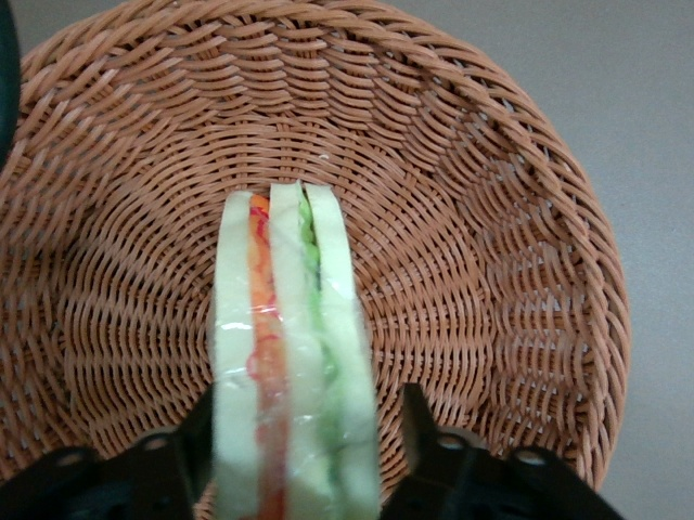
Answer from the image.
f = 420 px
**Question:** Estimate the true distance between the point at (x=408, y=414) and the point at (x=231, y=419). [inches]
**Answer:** 2.2 inches

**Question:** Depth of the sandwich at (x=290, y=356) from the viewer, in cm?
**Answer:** 13.0 centimetres

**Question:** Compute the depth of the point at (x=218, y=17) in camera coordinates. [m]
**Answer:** 0.158 metres

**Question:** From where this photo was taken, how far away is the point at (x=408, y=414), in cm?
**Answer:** 14.0 centimetres

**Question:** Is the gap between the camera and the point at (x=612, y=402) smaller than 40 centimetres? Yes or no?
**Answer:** yes

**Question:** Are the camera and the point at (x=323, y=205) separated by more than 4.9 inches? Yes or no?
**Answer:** yes

